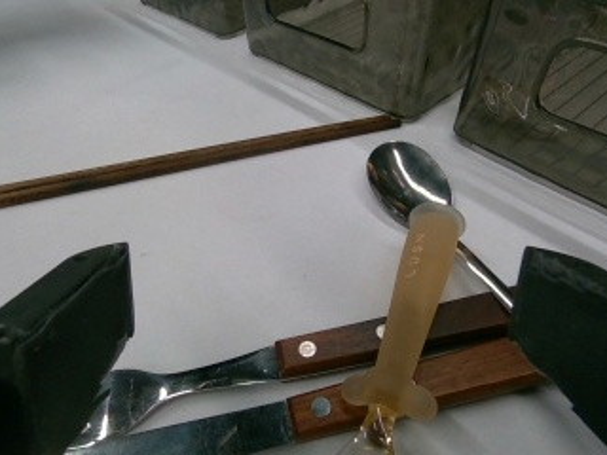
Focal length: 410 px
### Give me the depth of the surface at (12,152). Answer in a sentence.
I'd estimate 23.5 centimeters.

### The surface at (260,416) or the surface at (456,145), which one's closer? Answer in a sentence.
It looks like the surface at (260,416) is nearer.

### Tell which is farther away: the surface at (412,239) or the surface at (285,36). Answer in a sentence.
The surface at (285,36) is more distant.

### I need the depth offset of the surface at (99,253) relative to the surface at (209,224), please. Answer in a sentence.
My estimate is -10.8 centimeters.

